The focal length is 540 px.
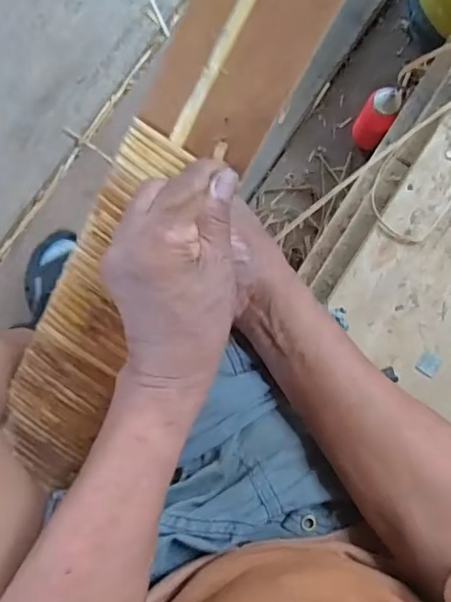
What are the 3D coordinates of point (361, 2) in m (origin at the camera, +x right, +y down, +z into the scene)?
(0.223, -0.490, 0.847)

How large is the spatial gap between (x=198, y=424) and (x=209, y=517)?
61 millimetres

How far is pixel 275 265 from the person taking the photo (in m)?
0.368

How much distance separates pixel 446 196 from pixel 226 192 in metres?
0.319

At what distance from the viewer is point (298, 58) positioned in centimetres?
29.1

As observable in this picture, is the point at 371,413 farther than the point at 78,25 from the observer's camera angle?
No

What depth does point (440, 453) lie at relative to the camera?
1.082ft

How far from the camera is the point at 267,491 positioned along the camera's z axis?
0.370 meters

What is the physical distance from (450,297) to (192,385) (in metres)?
0.332

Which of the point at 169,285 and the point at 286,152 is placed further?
the point at 286,152

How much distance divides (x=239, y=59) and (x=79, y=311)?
7.95 inches

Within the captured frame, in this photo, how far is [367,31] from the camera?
2.831 feet

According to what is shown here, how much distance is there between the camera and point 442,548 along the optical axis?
316 millimetres

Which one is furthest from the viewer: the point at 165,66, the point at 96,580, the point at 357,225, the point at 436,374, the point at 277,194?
the point at 277,194

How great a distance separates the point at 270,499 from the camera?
36.8 cm

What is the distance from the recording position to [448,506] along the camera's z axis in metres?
0.315

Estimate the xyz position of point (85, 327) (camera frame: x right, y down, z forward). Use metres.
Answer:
(-0.098, 0.018, 0.395)

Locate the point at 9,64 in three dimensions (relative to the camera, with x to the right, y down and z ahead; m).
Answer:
(-0.340, -0.375, 0.869)

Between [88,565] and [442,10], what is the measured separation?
79.2 centimetres

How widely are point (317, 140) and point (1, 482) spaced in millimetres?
693

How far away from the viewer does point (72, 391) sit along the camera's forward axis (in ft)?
1.368

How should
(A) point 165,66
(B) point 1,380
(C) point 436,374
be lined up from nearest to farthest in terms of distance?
(A) point 165,66, (B) point 1,380, (C) point 436,374

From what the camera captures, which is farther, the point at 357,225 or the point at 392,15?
the point at 392,15
